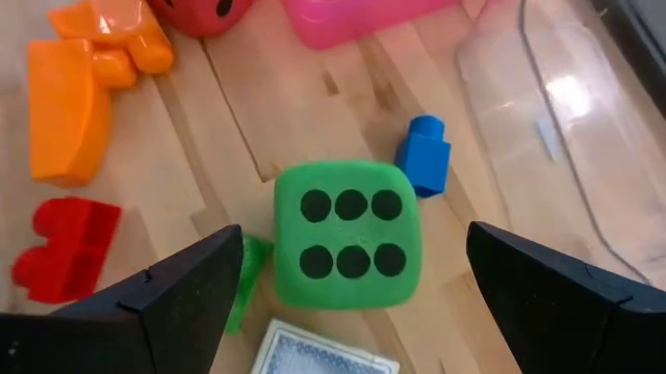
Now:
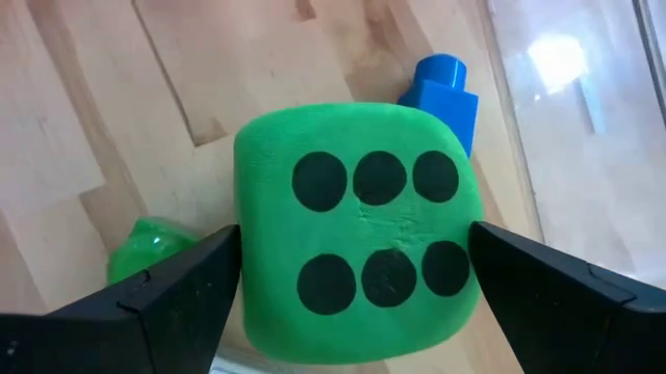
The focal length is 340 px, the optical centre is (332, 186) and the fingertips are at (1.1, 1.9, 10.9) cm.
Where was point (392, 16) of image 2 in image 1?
[393, 89]
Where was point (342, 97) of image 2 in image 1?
[359, 144]
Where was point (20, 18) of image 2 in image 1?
[157, 104]
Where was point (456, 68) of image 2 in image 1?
[437, 125]
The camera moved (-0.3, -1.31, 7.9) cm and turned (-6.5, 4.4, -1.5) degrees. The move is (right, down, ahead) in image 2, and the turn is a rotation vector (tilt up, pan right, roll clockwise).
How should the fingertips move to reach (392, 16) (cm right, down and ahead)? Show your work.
In image 1: (393, 89)
Lens distortion: small, but the point shifts too little to triangulate reliably
Depth by eye: about 19.5 cm
Right of the camera: about 3.5 cm
Down from the camera: about -9.9 cm
From the fingertips = (right, down, depth) - fingertips = (3.5, -9.9, 19.5) - (1.1, 1.9, 10.9) = (2.4, -11.8, 8.6) cm
Is that point where the fingertips would close? no
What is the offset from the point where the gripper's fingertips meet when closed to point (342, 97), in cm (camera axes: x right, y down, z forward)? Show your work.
In image 1: (359, 144)
Lens distortion: small
Corrected for the turn = (359, 144) rotated by (6.5, -4.4, 1.5) degrees = (335, 105)
Shift in y = 105 - 97 = 8 px, too small to triangulate
Depth by eye: about 18.5 cm
Right of the camera = (x - centre x) * depth / focal length = (342 - 332) * 18.5 / 340 = 0.5 cm
Down from the camera = (y - centre y) * depth / focal length = (97 - 186) * 18.5 / 340 = -4.8 cm
From the fingertips = (right, down, depth) - fingertips = (0.5, -4.8, 18.5) - (1.1, 1.9, 10.9) = (-0.6, -6.7, 7.6) cm
Is that point where the fingertips would close? no
